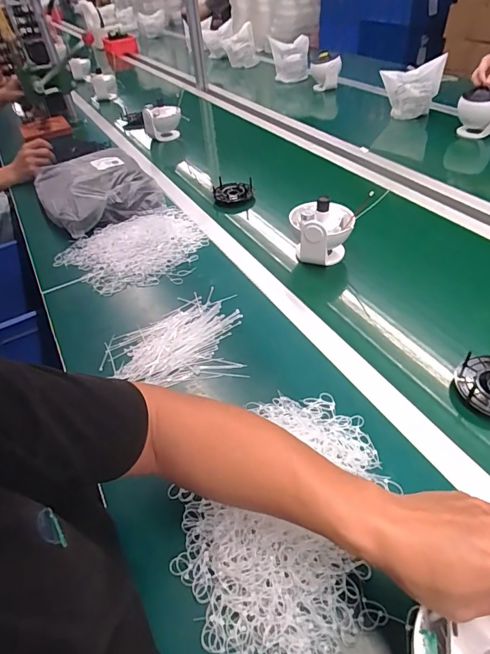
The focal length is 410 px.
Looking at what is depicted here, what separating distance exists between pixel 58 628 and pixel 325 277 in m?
0.654

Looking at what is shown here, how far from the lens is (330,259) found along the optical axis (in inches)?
29.89

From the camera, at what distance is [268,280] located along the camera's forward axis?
84.2 cm

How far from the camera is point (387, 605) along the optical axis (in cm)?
37.2

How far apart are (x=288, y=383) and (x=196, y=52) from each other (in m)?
2.287

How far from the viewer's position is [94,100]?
64.36 inches

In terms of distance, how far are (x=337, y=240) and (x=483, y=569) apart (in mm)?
548

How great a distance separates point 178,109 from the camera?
1.244 metres

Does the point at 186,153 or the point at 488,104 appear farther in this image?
the point at 186,153

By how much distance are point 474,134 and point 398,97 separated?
249 millimetres

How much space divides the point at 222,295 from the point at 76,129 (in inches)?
37.49

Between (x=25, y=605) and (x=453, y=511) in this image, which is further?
(x=453, y=511)

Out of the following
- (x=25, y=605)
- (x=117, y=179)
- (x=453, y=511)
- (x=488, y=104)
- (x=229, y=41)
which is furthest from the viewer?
(x=229, y=41)

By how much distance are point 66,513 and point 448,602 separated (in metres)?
0.278

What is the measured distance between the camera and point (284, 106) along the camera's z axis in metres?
1.672

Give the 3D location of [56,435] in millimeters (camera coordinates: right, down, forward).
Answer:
(-132, 76, 286)

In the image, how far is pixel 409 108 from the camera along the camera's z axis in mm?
1237

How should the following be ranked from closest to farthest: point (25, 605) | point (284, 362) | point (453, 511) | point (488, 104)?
1. point (25, 605)
2. point (453, 511)
3. point (284, 362)
4. point (488, 104)

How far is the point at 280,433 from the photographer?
0.363 meters

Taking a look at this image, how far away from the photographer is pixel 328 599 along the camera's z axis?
1.217ft

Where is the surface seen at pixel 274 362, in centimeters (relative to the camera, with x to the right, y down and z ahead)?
(4.4, 5.2, 59.8)

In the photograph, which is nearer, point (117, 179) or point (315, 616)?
point (315, 616)

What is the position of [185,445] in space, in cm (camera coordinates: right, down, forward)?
(-5.2, 10.2, 35.2)
